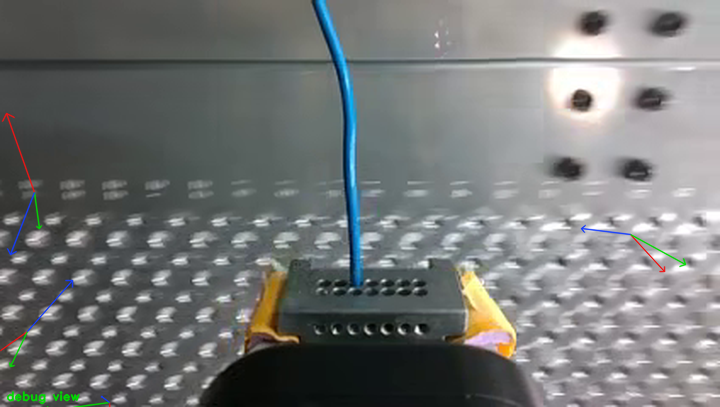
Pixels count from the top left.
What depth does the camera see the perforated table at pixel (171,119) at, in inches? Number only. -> 8.9
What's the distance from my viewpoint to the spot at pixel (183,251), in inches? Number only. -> 9.7
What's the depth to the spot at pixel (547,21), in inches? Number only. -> 8.2
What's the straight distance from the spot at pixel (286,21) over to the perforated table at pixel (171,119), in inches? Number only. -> 2.6
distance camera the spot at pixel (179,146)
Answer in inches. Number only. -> 9.1
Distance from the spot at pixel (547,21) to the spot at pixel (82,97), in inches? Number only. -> 7.9
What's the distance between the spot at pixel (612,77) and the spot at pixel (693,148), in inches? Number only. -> 2.0
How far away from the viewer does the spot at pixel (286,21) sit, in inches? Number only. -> 8.4
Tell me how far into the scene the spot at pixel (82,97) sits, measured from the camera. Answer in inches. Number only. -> 8.9
